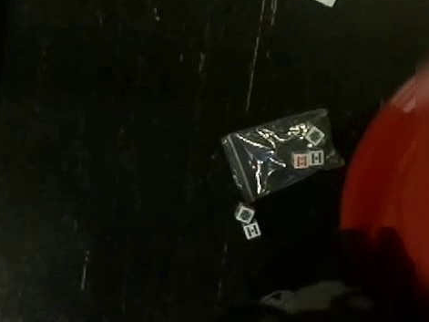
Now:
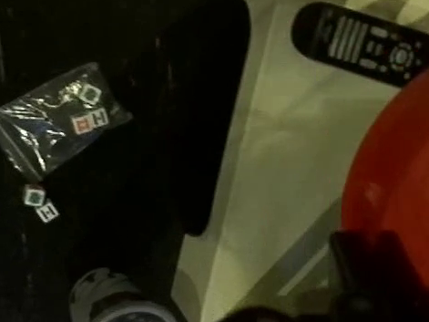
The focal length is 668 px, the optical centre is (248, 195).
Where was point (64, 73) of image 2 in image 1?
[297, 113]
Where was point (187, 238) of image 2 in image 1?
hidden
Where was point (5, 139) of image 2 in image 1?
[235, 159]
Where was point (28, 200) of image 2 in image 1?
[239, 216]
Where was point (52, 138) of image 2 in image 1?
[273, 167]
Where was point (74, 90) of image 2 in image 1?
[302, 130]
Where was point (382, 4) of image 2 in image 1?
out of view
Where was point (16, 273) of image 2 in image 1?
[211, 277]
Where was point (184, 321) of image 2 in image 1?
out of view
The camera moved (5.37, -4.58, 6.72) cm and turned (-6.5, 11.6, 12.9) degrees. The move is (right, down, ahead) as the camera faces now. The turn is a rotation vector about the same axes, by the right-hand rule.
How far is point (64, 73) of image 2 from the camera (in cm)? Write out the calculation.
In image 1: (297, 113)
Lens distortion: small
With the camera's turn undone = (297, 113) rotated by (6.5, -11.6, -12.9) degrees = (133, 40)
Shift in x = 133 - 64 = 69 px
Pixels from centre = 133 - 248 = -115 px
Depth = (focal length * move right - pixels from centre * move ahead) / shift = (668 * 5.37 - (-115) * 6.72) / 69 = (3587.16 - (-772.8)) / 69 = 4359.96 / 69 = 63.2 cm
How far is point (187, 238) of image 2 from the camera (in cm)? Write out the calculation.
In image 1: hidden, so can't triangulate
Estimated depth ~ 74.1 cm
